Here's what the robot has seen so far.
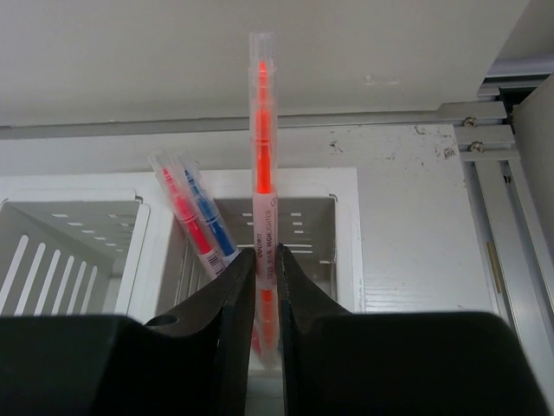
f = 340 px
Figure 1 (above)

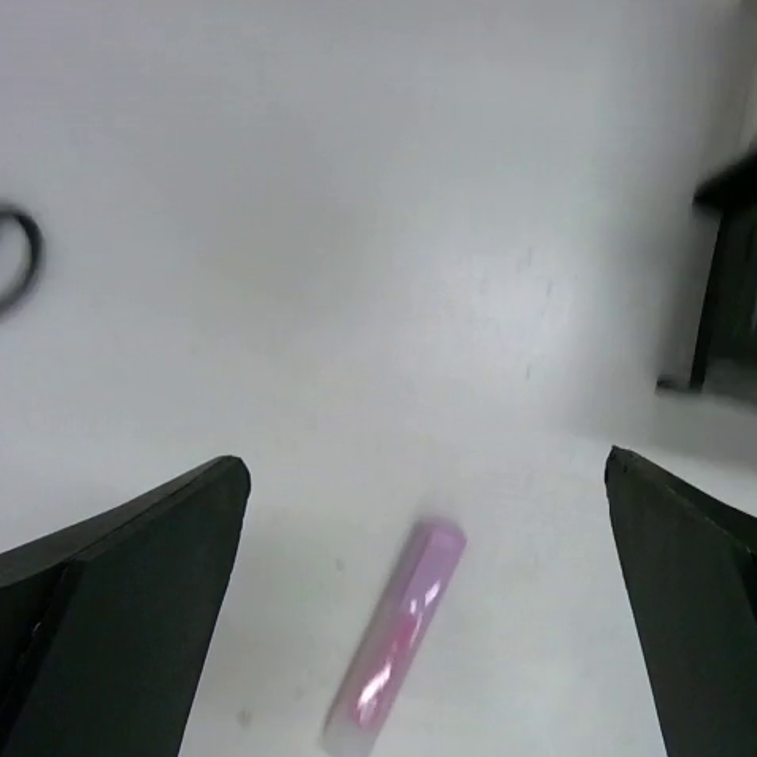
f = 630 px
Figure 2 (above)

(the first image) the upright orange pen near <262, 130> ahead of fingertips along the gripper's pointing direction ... 3.0 centimeters.
